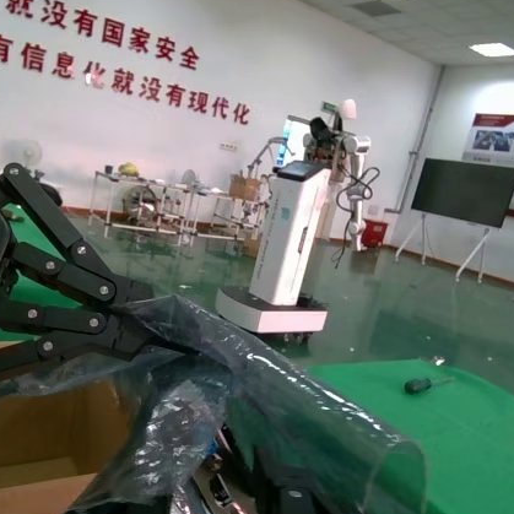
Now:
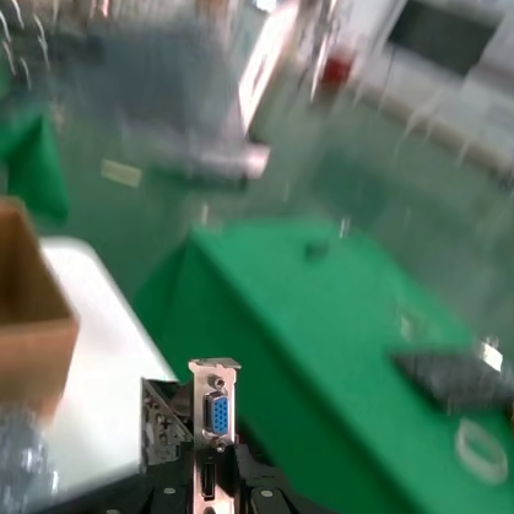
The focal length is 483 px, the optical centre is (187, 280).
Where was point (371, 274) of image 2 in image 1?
[491, 407]
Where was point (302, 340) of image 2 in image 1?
[440, 490]
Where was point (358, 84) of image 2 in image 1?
[396, 240]
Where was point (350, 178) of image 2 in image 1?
[413, 328]
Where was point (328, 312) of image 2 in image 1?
[458, 454]
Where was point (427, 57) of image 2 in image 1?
[459, 209]
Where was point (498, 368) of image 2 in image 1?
out of view
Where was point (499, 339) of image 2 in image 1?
out of view
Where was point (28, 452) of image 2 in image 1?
out of view
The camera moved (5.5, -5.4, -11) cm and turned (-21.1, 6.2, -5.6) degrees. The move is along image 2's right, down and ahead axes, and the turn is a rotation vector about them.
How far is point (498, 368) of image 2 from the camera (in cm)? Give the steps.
Same point in image 1: out of view, so can't triangulate
Estimated depth ~ 102.0 cm
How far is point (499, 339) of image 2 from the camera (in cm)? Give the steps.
Same point in image 1: out of view, so can't triangulate
Estimated depth ~ 315.6 cm
